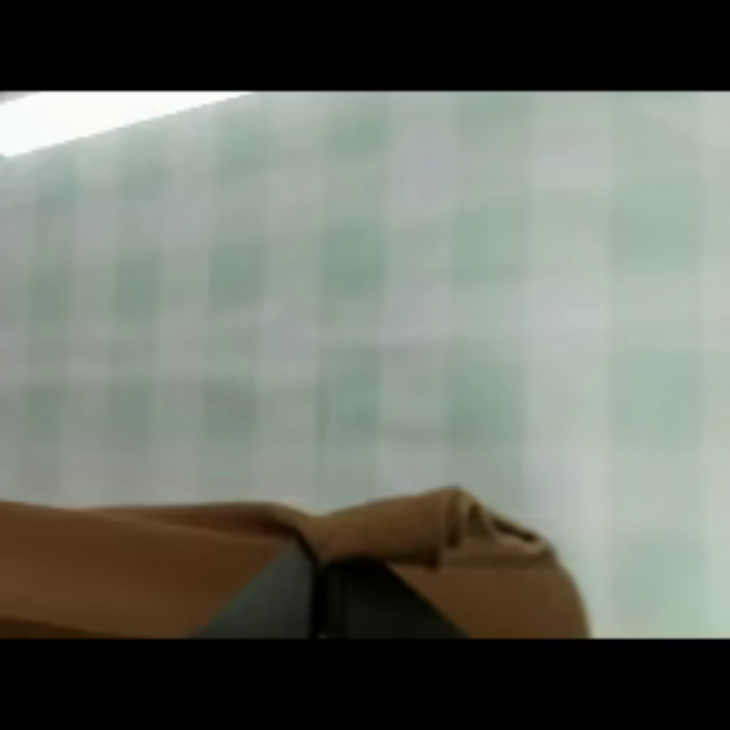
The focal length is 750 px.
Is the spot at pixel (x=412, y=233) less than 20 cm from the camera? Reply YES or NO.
NO

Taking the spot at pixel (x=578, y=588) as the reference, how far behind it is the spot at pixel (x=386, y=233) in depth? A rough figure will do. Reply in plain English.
With the spot at pixel (x=578, y=588) set to zero depth, the spot at pixel (x=386, y=233) sits at 7 cm.

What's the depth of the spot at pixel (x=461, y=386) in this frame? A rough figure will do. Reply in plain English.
Looking through the camera, the spot at pixel (x=461, y=386) is about 40 cm away.

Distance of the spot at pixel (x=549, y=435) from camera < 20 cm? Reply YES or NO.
NO

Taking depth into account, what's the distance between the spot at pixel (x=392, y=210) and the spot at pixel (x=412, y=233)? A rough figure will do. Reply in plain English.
The distance from the spot at pixel (x=392, y=210) to the spot at pixel (x=412, y=233) is 2 cm.

